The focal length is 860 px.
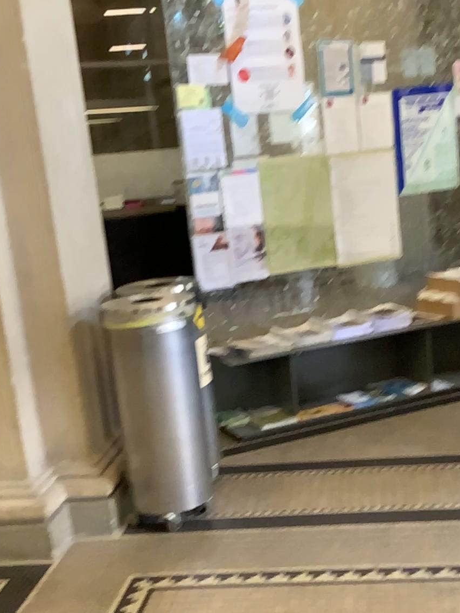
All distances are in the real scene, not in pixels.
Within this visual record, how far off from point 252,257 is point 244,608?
2.32 metres

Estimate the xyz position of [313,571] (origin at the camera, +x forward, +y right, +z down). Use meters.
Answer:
(2.90, 0.29, 0.91)

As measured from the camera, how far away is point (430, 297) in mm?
4825

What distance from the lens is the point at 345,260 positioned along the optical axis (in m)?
4.86

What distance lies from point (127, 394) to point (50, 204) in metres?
0.79

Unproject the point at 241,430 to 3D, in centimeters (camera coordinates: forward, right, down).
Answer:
(440, 6, 64)

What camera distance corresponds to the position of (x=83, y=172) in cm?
362

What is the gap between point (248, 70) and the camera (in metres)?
4.52

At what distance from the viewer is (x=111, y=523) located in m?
3.43

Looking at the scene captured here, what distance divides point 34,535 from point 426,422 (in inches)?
80.0

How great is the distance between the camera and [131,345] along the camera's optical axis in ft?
10.6

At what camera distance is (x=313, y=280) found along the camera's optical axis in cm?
494

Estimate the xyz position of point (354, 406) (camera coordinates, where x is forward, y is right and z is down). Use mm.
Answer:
(4585, 669, 539)

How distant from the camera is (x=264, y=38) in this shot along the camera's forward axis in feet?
14.9

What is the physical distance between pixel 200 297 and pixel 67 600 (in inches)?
79.6

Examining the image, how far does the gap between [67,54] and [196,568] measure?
6.90ft

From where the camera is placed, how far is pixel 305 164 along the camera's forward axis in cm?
471
